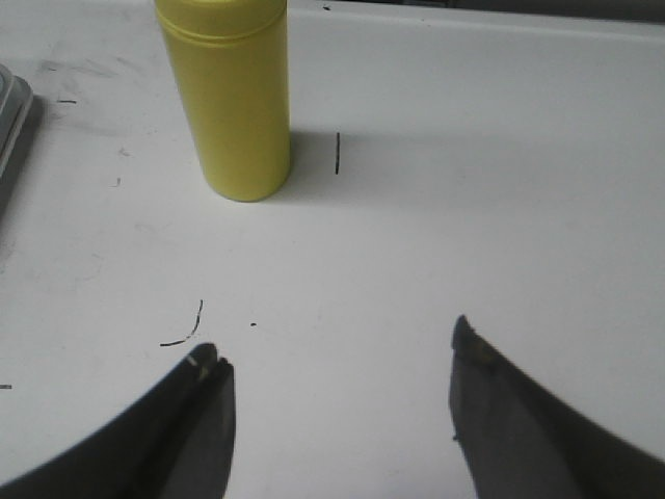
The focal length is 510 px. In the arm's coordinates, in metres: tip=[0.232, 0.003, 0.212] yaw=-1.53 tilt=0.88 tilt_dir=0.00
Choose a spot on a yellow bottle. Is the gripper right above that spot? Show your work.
Yellow bottle: at (224, 44)
Spot straight below the gripper: (330, 469)
Error right in the picture ≈ -0.047 m
Error up in the picture ≈ 0.163 m
Picture right, in the arm's axes = (cos(yaw), sin(yaw)) = (cos(-1.53), sin(-1.53)) = (0.041, -0.999)
Picture up, in the arm's axes = (-sin(yaw), cos(yaw)) = (0.999, 0.041)
Move = error right × picture right + error up × picture up = -0.047 × (0.041, -0.999) + 0.163 × (0.999, 0.041) = (0.161, 0.054) m
New position = tip + move = (0.232, 0.003) + (0.161, 0.054) = (0.393, 0.057) m
Distance to move = √(0.161² + 0.054²) = 0.170 m
Lined up (within 0.02 m)? 0.170 ≥ 0.02, so no
